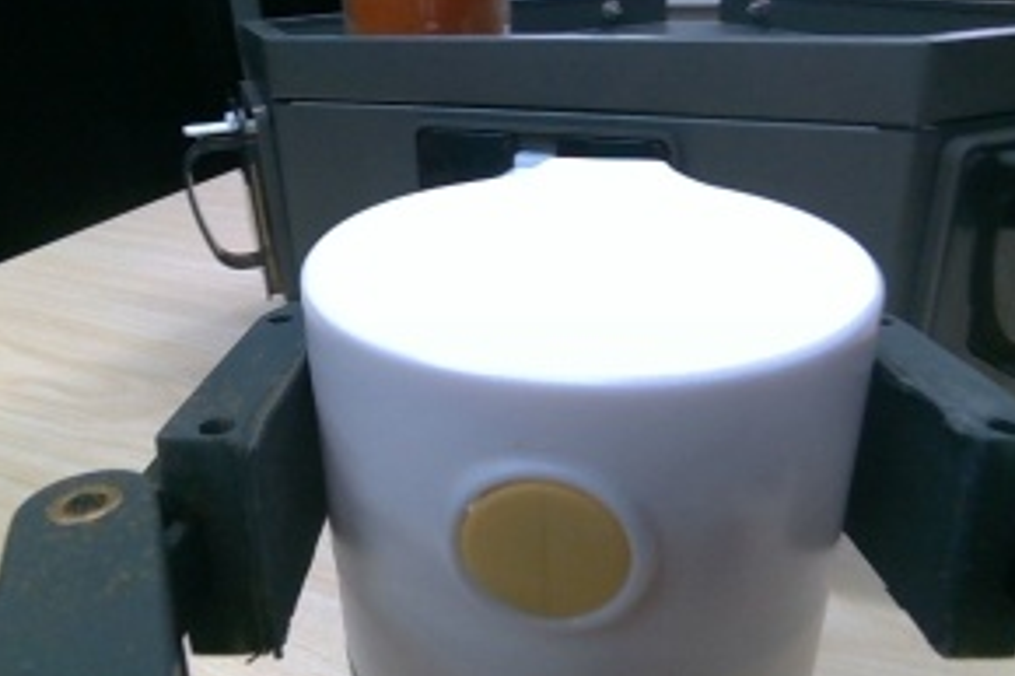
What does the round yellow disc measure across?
1.5 cm
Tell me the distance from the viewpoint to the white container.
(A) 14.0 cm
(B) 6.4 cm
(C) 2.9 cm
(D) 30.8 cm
B
